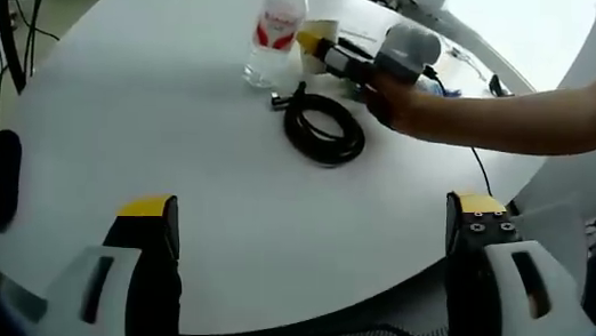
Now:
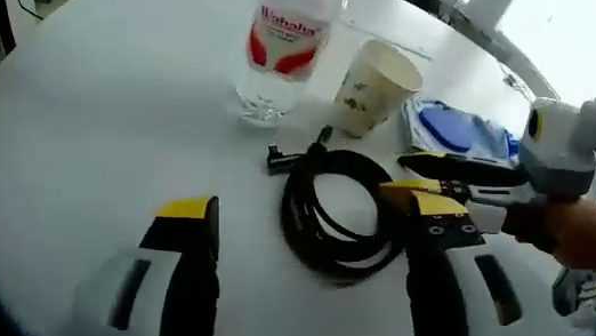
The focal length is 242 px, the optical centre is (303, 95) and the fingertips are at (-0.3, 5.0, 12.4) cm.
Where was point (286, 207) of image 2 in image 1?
[288, 126]
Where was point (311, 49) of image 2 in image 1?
[291, 33]
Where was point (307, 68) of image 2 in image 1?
[289, 44]
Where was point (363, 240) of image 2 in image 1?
[340, 140]
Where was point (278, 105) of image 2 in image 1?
[272, 71]
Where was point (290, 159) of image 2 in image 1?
[285, 100]
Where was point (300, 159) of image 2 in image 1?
[290, 100]
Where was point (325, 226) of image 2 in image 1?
[315, 133]
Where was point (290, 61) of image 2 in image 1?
[281, 41]
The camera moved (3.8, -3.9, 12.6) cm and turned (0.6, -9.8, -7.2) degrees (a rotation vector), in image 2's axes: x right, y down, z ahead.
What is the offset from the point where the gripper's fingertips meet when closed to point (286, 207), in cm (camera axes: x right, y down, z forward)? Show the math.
In image 1: (288, 126)
Lens distortion: too large to triangulate
Depth by eye ≈ 15.2 cm
Right of the camera ≈ -1.1 cm
Down from the camera ≈ 7.6 cm
From the fingertips = (right, down, depth) - fingertips = (-1.1, 7.6, 15.2) - (-0.3, 5.0, 12.4) = (-0.8, 2.6, 2.8) cm
Would closing now pinch that exact spot? no
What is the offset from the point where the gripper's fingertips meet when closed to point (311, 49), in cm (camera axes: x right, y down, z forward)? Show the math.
In image 1: (291, 33)
Lens distortion: small
Without the rotation = (291, 33) rotated by (-0.6, 9.8, 7.2) degrees = (340, 37)
Disparity in x = 340 - 311 = 29 px
Pixels from centre = 340 - 303 = 37 px
Depth = (focal length * move right - pixels from centre * move ahead) / disparity = (242 * 3.8 - 37 * 12.6) / 29 = (919.6 - 466.2) / 29 = 453.4 / 29 = 15.6 cm
Right of the camera = (x - centre x) * depth / focal length = (311 - 303) * 15.6 / 242 = 0.5 cm
Down from the camera = (y - centre y) * depth / focal length = (49 - 95) * 15.6 / 242 = -3.0 cm
From the fingertips = (right, down, depth) - fingertips = (0.5, -3.0, 15.6) - (-0.3, 5.0, 12.4) = (0.8, -8.0, 3.2) cm
Would closing now pinch that exact spot? no
